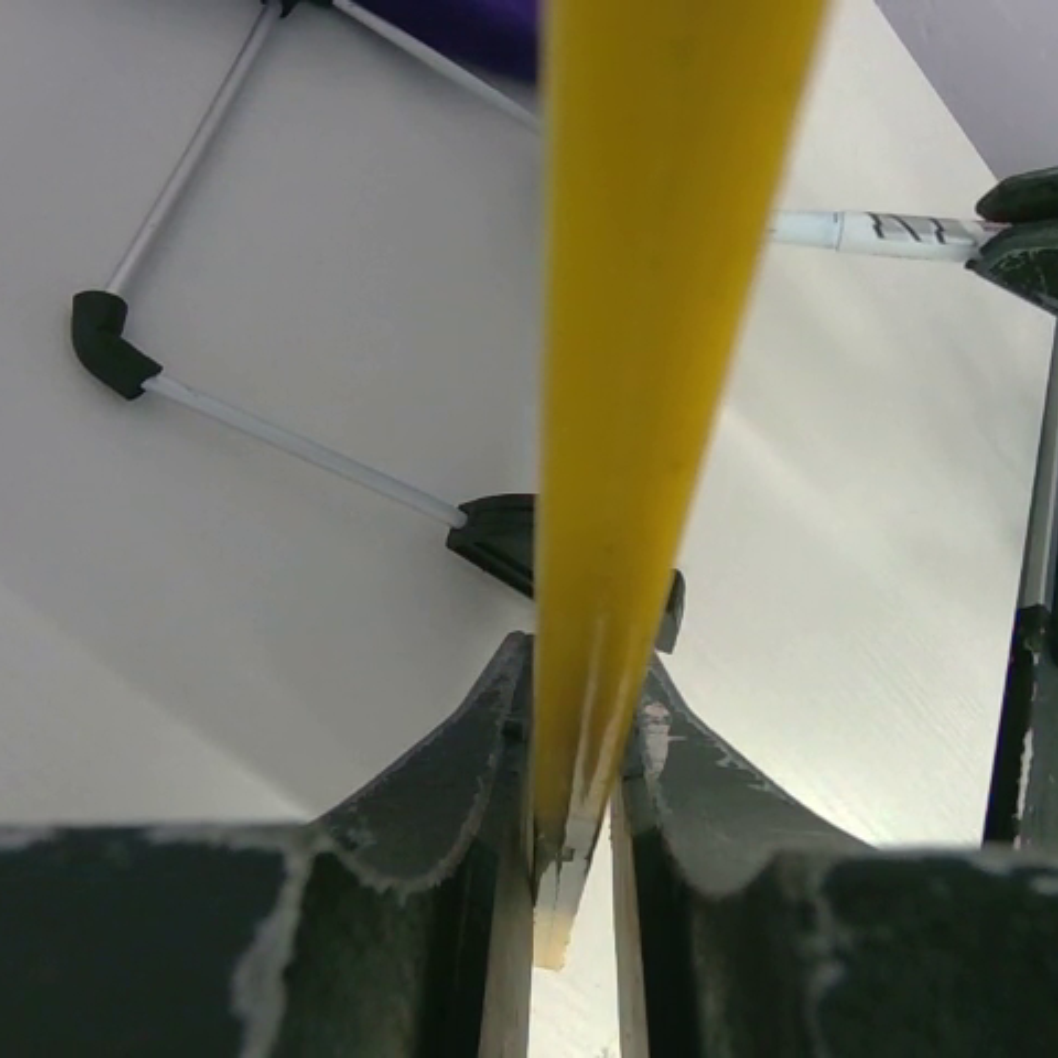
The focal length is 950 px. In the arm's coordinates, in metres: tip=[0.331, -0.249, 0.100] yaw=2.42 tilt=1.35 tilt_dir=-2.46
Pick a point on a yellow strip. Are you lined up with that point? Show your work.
Yellow strip: at (671, 71)
Going straight down, the gripper lands at: (330, 749)
Gap right in the image ≈ -0.064 m (measured in the arm's xy plane; from this camera angle, the point appears right of the landing spot)
Gap up in the image ≈ -0.010 m (measured in the arm's xy plane; from this camera angle, the point appears above the landing spot)
Image right, in the arm's axes = (cos(yaw), sin(yaw)) = (cos(2.42), sin(2.42)) = (-0.751, 0.661)
Image up, in the arm's axes = (-sin(yaw), cos(yaw)) = (-0.661, -0.751)
Move = gap right × image right + gap up × image up = -0.064 × (-0.751, 0.661) + (-0.010) × (-0.661, -0.751) = (0.055, -0.035) m
Target = tip + move = (0.331, -0.249) + (0.055, -0.035) = (0.386, -0.284) m
Length of the move = √(0.055² + (-0.035)²) = 0.065 m
Lined up (within 0.02 m)? 0.065 ≥ 0.02, so no
